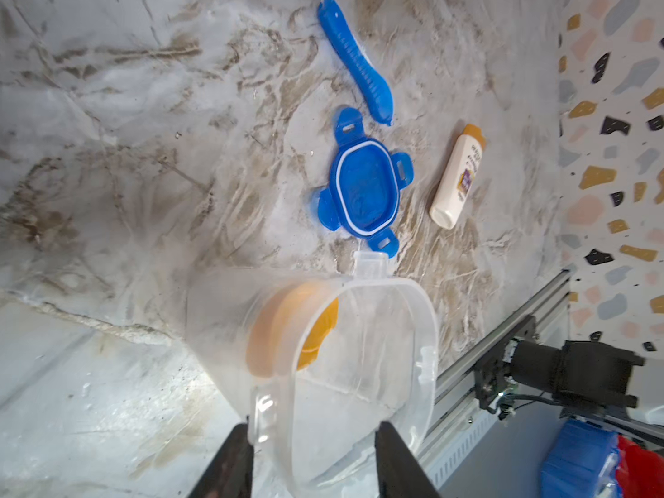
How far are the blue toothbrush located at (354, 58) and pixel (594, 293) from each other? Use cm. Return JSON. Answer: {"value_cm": 70.5}
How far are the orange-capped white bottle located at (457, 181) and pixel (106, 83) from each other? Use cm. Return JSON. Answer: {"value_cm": 32.5}
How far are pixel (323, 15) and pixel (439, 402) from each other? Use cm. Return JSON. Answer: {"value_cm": 40.7}
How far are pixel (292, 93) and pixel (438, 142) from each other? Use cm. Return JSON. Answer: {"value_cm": 20.0}
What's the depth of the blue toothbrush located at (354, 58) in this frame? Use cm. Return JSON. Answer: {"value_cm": 26.8}
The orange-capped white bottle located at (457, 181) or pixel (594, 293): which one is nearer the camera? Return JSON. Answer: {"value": "orange-capped white bottle located at (457, 181)"}
